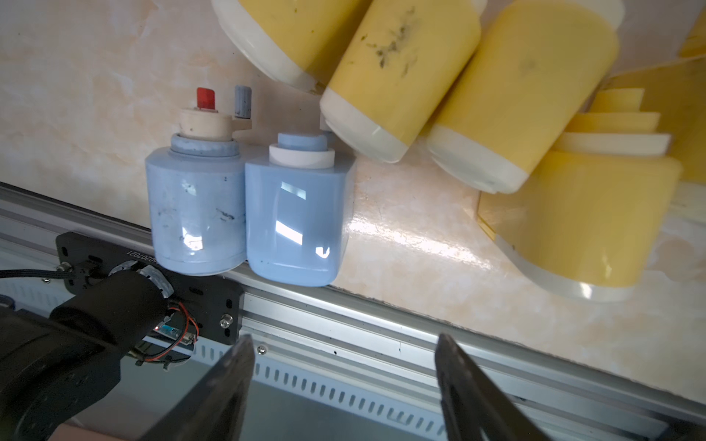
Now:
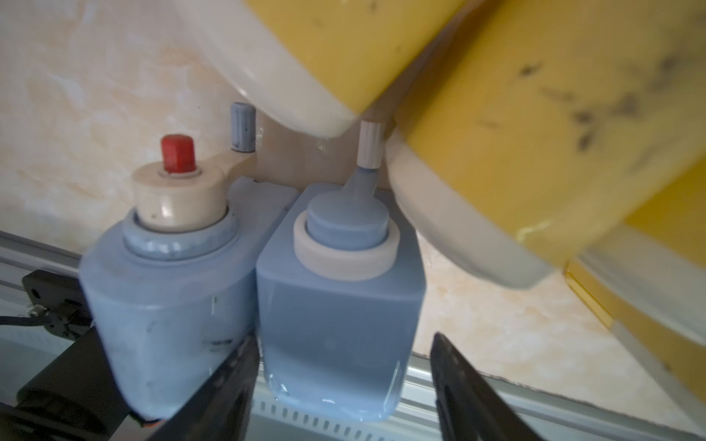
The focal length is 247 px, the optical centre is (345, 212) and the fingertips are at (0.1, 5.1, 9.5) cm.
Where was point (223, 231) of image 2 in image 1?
[230, 147]
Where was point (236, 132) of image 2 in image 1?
[238, 104]
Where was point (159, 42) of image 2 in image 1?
[191, 50]
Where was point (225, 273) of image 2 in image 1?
[231, 167]
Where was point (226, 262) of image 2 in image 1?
[232, 162]
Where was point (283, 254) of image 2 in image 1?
[265, 158]
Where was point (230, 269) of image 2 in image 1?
[233, 166]
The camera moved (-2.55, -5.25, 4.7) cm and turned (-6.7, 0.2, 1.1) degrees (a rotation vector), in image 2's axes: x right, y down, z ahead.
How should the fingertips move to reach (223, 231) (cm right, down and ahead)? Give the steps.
In image 1: (230, 147)
Lens distortion: small
Corrected for the turn = (230, 147) rotated by (6.7, -0.2, -1.1) degrees = (223, 117)
Shift in y = 117 - 231 = -114 px
Pixels from centre = 117 - 212 = -95 px
Depth = (focal length * move down - pixels from centre * move ahead) / shift = (247 * (-5.25) - (-95) * 4.7) / (-114) = (-1296.75 - (-446.5)) / (-114) = -850.25 / (-114) = 7.5 cm
Right of the camera = (x - centre x) * depth / focal length = (223 - 345) * 7.5 / 247 = -3.7 cm
Down from the camera = (y - centre y) * depth / focal length = (231 - 212) * 7.5 / 247 = 0.6 cm
From the fingertips = (right, down, depth) - fingertips = (-3.7, 0.6, 7.5) - (0.1, 5.1, 9.5) = (-3.8, -4.5, -2.0) cm
If I closed now, would that point be between the fingertips? no
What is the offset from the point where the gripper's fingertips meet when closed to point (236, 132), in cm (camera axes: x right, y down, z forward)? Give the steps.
In image 1: (238, 104)
Lens distortion: small, but non-square pixels can throw off triangulation
Estimated depth: about 11.6 cm
Right of the camera: about -5.1 cm
Down from the camera: about -3.5 cm
From the fingertips = (right, down, depth) - fingertips = (-5.1, -3.5, 11.6) - (0.1, 5.1, 9.5) = (-5.2, -8.6, 2.1) cm
If I closed now, would that point be between the fingertips? no
